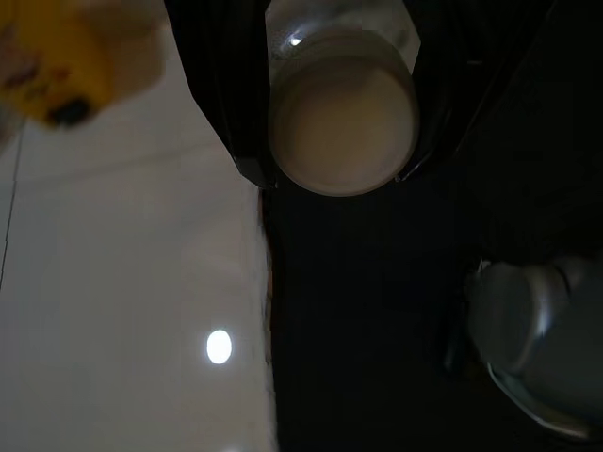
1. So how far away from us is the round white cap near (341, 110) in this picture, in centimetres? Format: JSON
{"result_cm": 8.3}
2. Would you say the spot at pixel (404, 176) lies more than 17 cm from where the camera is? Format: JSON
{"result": false}
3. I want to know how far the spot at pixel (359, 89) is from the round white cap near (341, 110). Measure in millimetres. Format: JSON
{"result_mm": 6}
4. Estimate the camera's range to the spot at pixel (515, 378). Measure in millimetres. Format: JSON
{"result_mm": 265}
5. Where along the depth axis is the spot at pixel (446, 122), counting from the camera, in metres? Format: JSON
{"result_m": 0.080}
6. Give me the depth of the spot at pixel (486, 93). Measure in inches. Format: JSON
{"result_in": 2.8}
